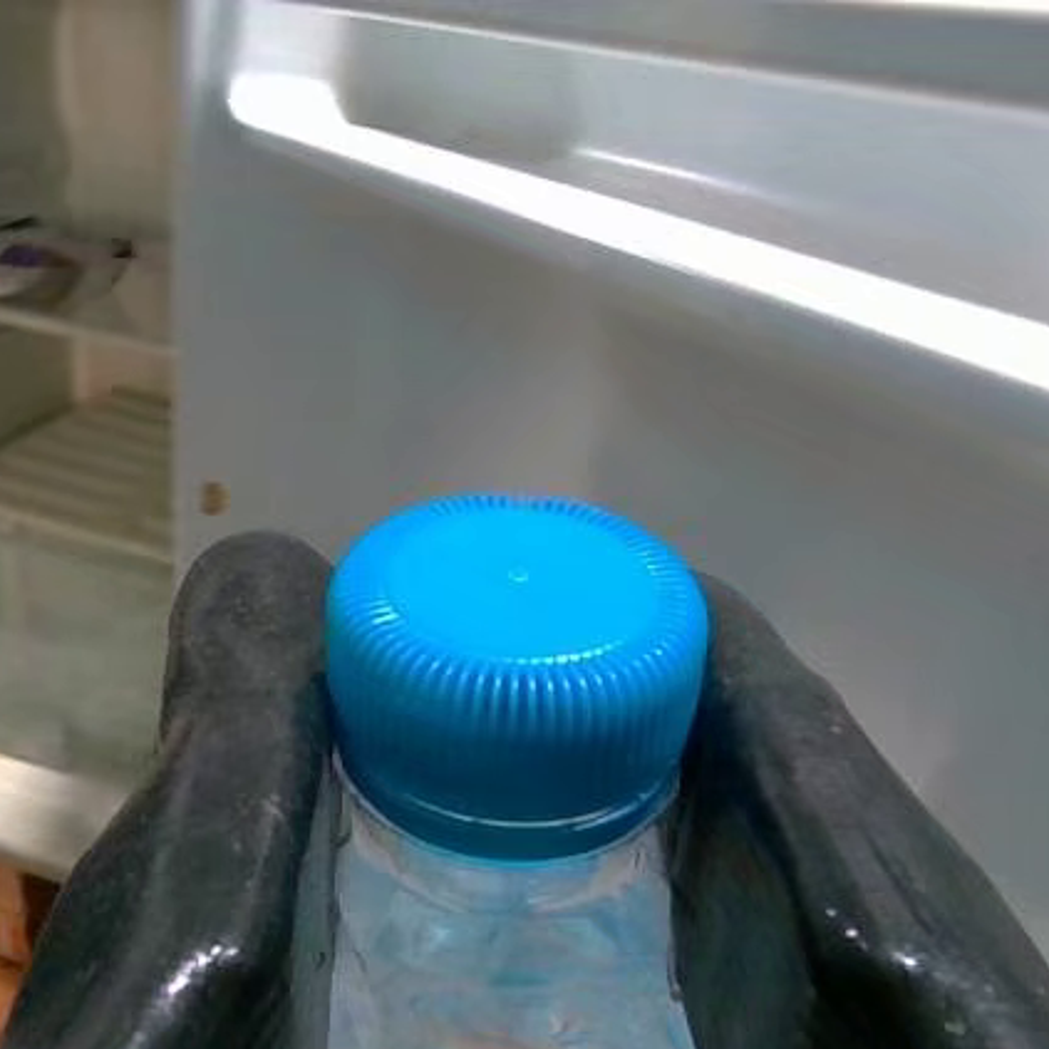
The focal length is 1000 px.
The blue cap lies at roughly 6.9 centimetres from the camera.
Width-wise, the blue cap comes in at 2.7 centimetres.
